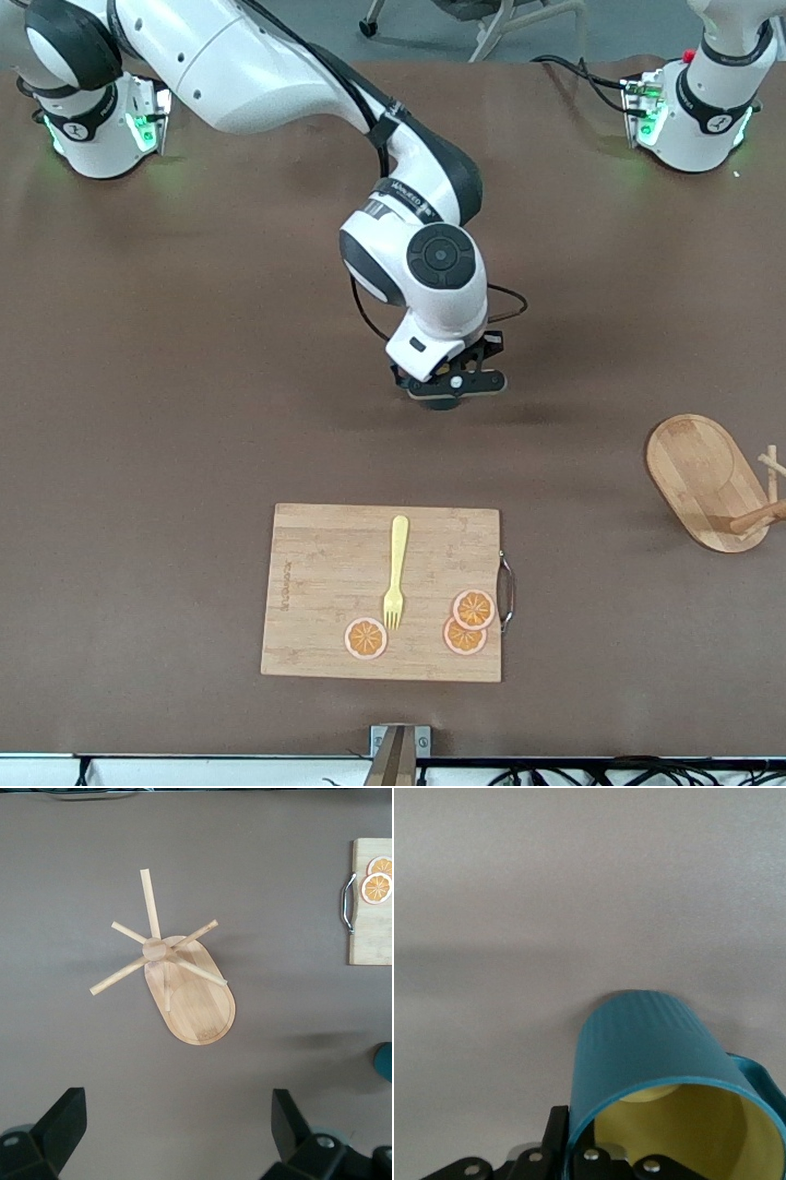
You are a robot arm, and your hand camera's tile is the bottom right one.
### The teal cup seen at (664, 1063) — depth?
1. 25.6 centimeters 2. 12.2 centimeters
2

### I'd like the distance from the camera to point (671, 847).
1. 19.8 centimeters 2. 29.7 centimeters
1

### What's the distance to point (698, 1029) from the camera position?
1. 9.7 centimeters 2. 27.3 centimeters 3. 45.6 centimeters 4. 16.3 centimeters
4

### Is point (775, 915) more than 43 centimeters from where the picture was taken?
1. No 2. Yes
1

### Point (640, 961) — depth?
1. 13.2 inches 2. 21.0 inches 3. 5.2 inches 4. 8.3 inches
4

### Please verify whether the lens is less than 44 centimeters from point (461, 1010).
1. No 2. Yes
2

